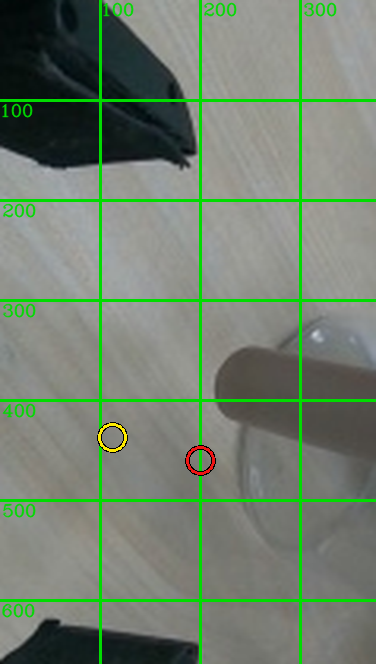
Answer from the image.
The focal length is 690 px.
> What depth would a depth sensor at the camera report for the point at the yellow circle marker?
17.0 cm
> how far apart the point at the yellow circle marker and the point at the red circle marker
3.1 cm
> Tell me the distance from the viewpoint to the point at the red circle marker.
19.0 cm
